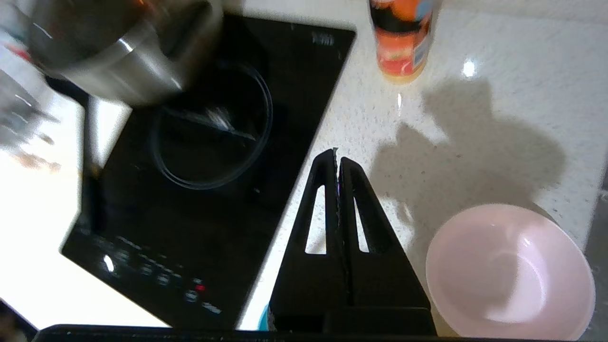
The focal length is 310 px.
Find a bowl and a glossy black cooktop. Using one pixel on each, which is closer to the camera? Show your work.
Bowl: at (509, 278), depth: about 28.3 cm
Glossy black cooktop: at (197, 178), depth: about 40.1 cm
Depths: 28.3 < 40.1
Closer to the camera: bowl
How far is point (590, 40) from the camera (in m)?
0.315
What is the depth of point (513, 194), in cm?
30.4
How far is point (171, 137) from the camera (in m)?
0.427
